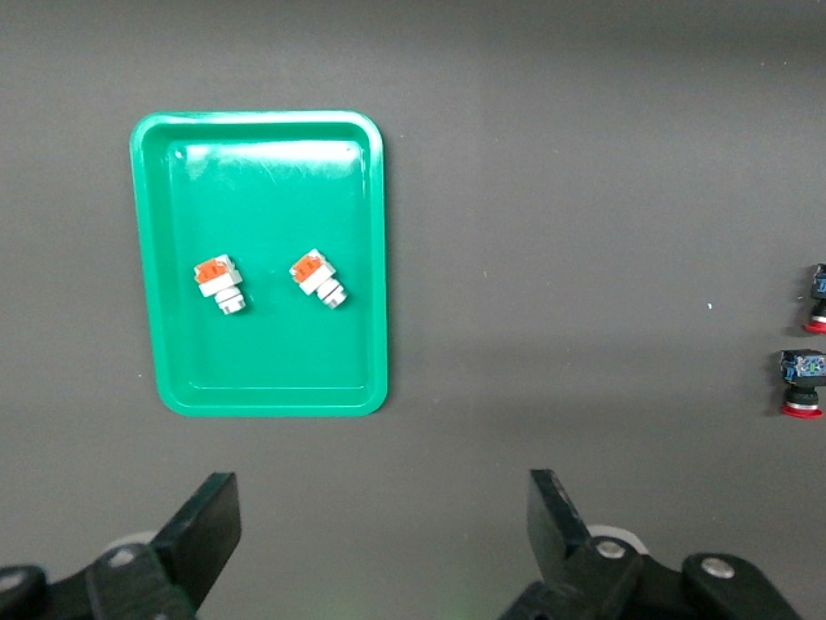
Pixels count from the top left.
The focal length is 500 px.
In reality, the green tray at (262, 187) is 265 millimetres wide.
